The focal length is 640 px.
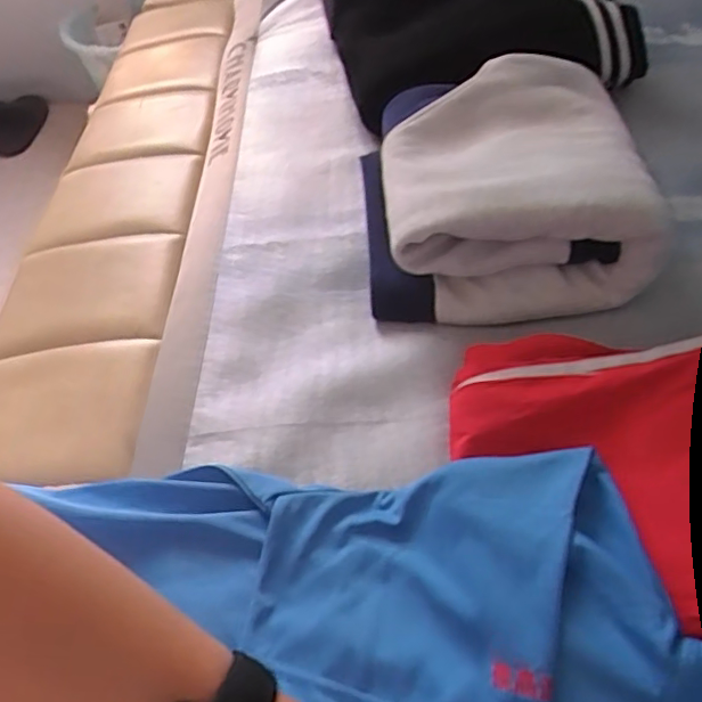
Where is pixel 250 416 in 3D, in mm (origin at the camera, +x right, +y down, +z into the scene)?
(-82, 53, 516)

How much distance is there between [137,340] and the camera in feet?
2.08

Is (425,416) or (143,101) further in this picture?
(143,101)

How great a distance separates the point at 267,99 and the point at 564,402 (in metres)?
0.59

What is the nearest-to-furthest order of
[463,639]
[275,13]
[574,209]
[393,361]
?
[463,639] → [574,209] → [393,361] → [275,13]

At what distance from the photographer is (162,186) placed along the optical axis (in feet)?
2.57

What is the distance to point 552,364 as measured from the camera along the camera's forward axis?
463 mm

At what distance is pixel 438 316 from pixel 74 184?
0.55 meters

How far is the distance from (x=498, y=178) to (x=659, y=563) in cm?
31.1

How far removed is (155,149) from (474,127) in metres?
0.44

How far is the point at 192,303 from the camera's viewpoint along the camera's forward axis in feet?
2.08

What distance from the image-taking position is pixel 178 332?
619 millimetres

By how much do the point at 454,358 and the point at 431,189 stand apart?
0.14 meters

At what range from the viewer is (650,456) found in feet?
1.38

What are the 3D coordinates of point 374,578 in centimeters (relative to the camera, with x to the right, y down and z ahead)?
(1.5, 14.9, 41.7)

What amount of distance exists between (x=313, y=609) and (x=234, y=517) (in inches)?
3.44

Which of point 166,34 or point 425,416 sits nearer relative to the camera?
point 425,416

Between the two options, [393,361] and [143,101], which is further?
[143,101]

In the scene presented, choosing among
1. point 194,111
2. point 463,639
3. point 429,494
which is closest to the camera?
point 463,639

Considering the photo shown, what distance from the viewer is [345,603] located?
40.8 centimetres

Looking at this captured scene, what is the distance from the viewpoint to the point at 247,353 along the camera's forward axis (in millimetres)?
566

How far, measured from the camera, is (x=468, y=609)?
1.250 ft

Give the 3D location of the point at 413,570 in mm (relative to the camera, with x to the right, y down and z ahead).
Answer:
(40, 142, 412)
